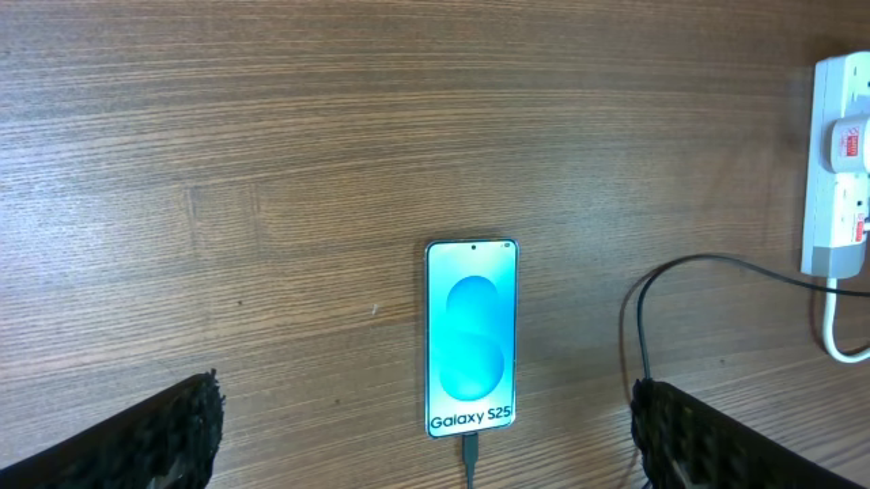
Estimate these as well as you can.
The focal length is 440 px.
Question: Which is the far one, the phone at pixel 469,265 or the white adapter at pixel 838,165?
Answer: white adapter

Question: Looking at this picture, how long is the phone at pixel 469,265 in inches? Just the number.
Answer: 5.6

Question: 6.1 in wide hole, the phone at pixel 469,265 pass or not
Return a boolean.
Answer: True

